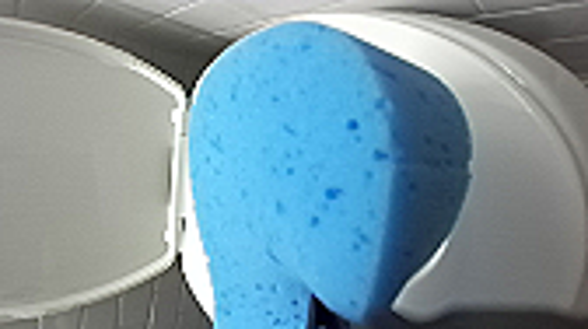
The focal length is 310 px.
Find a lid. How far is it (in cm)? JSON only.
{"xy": [89, 134], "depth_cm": 43.4}
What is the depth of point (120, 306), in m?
0.727
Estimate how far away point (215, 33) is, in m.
0.515
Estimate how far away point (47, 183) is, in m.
0.413
